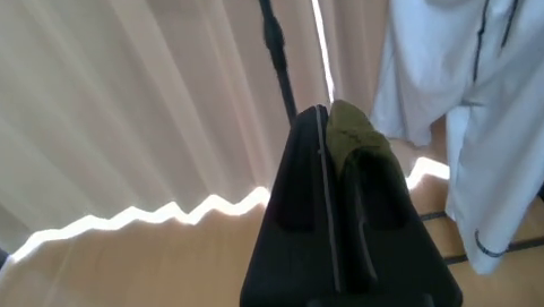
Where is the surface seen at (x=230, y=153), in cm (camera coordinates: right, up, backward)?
(-13.9, 0.2, -127.2)

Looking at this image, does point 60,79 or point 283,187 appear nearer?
point 283,187

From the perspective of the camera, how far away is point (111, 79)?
3.408 feet

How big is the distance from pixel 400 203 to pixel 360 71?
0.985 m

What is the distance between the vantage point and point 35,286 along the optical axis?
1485mm

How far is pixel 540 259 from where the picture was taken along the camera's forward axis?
3.385 feet

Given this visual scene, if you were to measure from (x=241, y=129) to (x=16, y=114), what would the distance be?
2.118 ft

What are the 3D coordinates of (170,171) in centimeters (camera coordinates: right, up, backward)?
(-35.1, -6.0, -132.8)

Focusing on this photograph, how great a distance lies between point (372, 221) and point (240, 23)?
2.887 feet

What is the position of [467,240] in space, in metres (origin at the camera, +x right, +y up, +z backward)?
(0.478, -0.213, -0.888)

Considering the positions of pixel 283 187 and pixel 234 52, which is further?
pixel 234 52

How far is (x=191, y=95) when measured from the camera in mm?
1085

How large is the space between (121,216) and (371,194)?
1569 millimetres

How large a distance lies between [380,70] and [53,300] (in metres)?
1.380

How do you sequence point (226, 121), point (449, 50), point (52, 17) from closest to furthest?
point (449, 50) → point (52, 17) → point (226, 121)

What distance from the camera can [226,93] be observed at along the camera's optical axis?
108.7cm

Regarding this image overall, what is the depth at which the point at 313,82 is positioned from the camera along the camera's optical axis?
40.87 inches

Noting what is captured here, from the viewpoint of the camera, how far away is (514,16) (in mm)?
495

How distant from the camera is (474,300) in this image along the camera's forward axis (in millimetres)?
1011

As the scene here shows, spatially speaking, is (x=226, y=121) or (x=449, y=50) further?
(x=226, y=121)

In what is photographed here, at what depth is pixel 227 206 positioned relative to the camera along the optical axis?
58.14 inches

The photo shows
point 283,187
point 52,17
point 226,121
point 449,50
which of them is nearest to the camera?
point 283,187

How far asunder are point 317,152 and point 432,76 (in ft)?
2.314
